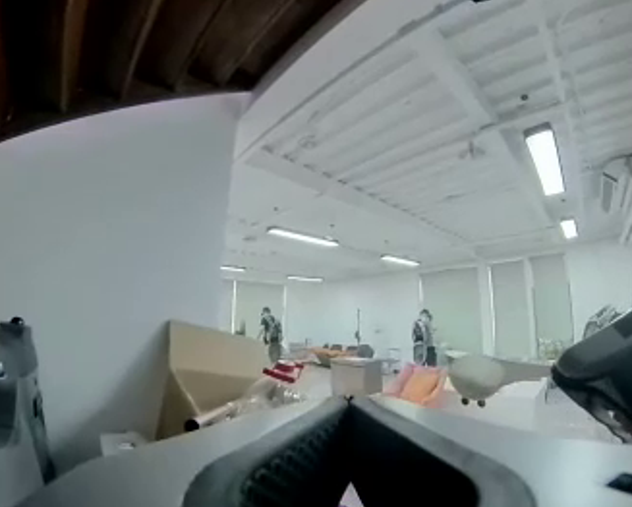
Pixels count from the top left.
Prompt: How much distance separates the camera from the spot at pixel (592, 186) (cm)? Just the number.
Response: 247.3

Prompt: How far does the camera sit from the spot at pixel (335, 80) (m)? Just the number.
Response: 1.400

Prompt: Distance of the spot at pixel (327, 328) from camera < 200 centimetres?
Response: Nope

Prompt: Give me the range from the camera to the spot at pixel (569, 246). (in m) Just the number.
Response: 3.748

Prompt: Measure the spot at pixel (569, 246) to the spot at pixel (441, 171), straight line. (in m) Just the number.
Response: 3.151

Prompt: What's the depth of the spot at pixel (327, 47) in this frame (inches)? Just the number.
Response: 46.9

